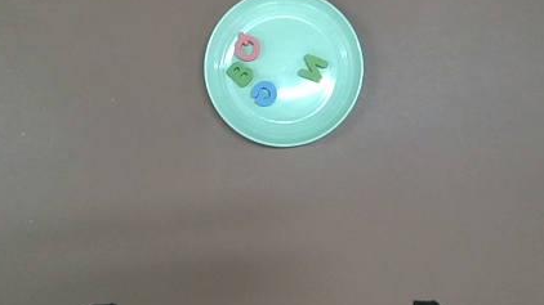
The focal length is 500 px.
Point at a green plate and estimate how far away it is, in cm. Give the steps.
Location: (282, 59)
Edge pixels: (227, 11), (339, 122)
Size in pixels = sqrt((339 - 227)^2 + (122 - 11)^2) = 158 px
Real size: about 19.8 cm
Depth = focal length * real size / size in pixels = 500 * 19.8 / 158 = 62.7 cm
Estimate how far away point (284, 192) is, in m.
0.64
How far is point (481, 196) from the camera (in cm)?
64.3
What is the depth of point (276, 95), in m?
0.64
